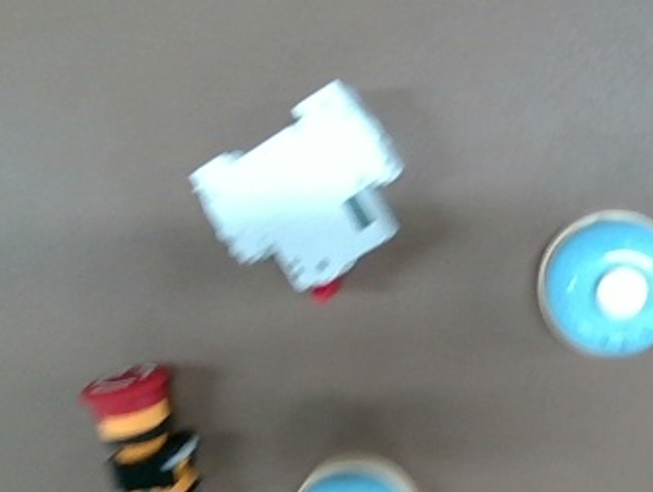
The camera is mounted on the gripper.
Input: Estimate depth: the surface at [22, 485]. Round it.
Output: 41cm
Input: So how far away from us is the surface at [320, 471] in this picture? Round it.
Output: 37cm
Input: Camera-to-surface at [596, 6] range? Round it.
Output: 33cm
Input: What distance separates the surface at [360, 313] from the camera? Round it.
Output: 36cm
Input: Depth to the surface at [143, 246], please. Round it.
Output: 38cm
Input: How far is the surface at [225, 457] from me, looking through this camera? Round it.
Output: 38cm
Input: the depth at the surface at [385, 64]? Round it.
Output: 35cm
